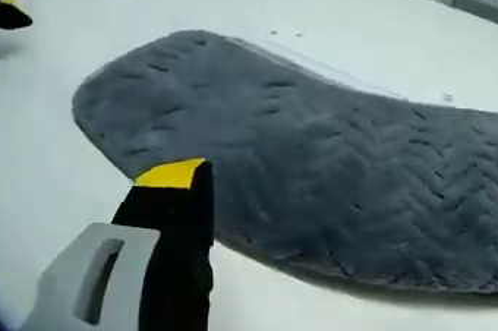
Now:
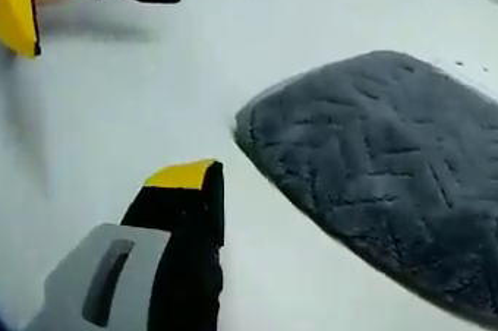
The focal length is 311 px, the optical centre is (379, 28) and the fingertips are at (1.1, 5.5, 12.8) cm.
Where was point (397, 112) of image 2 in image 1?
[177, 80]
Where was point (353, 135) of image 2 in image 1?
[146, 103]
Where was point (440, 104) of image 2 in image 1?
[220, 70]
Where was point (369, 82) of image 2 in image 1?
[162, 58]
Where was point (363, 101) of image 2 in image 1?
[152, 74]
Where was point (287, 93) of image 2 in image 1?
[104, 76]
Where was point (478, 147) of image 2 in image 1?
[246, 104]
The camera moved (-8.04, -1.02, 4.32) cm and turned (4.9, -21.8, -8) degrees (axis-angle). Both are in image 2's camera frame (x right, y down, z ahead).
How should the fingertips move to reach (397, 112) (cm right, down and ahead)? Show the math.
In image 1: (177, 80)
Lens distortion: too large to triangulate
Estimated depth ~ 18.6 cm
Right of the camera = (x - centre x) * depth / focal length = (397 - 379) * 18.6 / 311 = 1.1 cm
Down from the camera = (y - centre y) * depth / focal length = (112 - 28) * 18.6 / 311 = 5.0 cm
Offset = (right, down, depth) - fingertips = (1.1, 5.0, 18.6) - (1.1, 5.5, 12.8) = (0.0, -0.5, 5.8) cm
Between the fingers? no
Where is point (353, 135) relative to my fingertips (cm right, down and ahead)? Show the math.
In image 1: (146, 103)
Lens distortion: too large to triangulate
Estimated depth ~ 15.8 cm
Right of the camera ~ -1.4 cm
Down from the camera ~ 5.7 cm
Offset = (right, down, depth) - fingertips = (-1.4, 5.7, 15.8) - (1.1, 5.5, 12.8) = (-2.5, 0.2, 3.0) cm
Between the fingers? no
